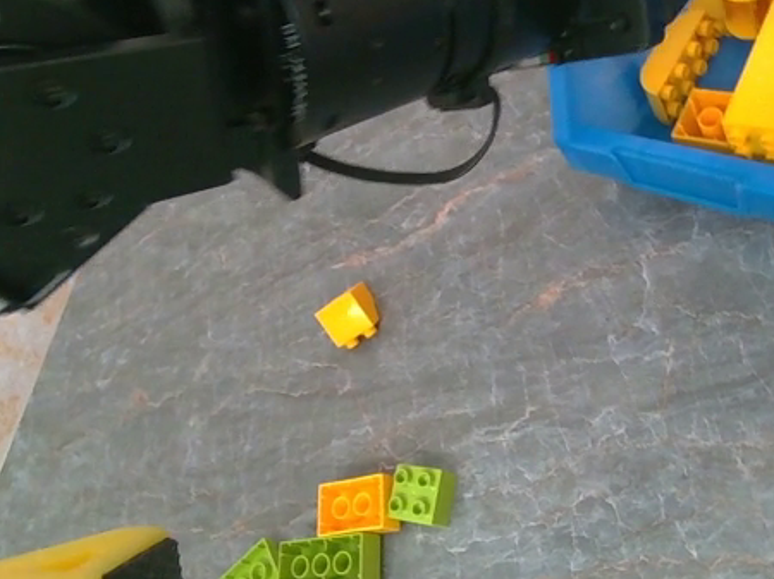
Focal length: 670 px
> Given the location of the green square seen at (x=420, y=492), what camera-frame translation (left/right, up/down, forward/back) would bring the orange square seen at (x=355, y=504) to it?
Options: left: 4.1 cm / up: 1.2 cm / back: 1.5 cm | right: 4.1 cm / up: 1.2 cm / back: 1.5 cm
right: 4.1 cm / up: 1.2 cm / back: 1.5 cm
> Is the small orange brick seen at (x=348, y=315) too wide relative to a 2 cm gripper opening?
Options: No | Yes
Yes
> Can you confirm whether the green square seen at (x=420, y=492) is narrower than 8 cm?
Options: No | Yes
Yes
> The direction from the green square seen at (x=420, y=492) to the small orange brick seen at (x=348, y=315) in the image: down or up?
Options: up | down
up
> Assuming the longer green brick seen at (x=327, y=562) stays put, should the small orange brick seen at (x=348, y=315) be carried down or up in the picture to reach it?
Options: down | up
down
